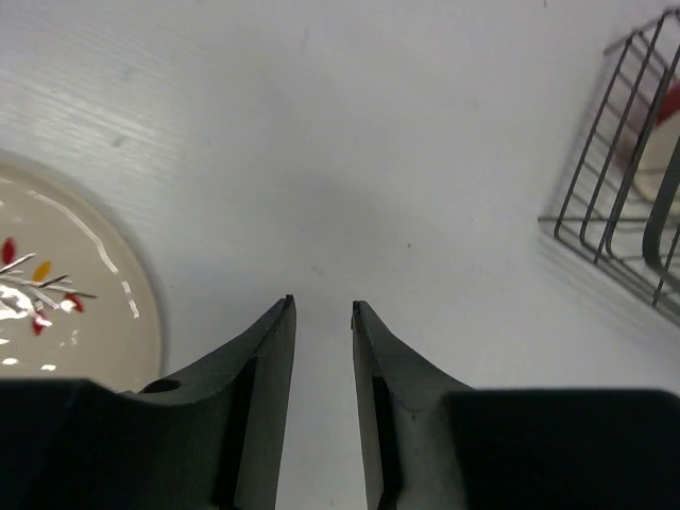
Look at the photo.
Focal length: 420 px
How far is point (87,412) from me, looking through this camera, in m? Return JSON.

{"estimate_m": 0.035}

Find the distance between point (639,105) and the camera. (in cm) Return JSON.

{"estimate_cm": 41.5}

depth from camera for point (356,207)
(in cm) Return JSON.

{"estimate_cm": 29.8}

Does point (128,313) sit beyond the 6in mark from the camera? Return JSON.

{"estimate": true}

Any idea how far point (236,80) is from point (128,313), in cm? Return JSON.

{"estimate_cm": 15.4}

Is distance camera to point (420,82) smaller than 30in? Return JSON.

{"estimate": true}

